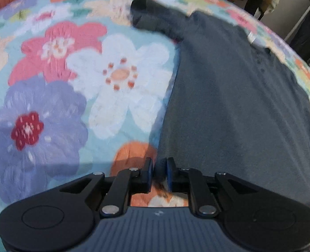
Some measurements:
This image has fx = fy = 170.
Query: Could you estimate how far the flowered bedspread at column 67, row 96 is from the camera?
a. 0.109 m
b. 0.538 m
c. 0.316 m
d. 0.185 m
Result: d. 0.185 m
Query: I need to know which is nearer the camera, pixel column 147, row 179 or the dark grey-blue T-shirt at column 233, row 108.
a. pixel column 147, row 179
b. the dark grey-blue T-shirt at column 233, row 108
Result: a. pixel column 147, row 179
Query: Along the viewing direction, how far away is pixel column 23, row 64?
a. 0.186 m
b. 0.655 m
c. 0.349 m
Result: a. 0.186 m
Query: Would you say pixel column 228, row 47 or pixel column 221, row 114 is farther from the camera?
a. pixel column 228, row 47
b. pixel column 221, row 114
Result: a. pixel column 228, row 47
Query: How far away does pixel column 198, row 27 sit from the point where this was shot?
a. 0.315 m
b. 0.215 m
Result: a. 0.315 m
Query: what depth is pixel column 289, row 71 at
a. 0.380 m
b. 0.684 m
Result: a. 0.380 m
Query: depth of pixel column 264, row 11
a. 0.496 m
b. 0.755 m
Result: b. 0.755 m
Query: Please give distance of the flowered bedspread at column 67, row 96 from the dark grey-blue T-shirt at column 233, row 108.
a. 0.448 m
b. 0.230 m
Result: b. 0.230 m
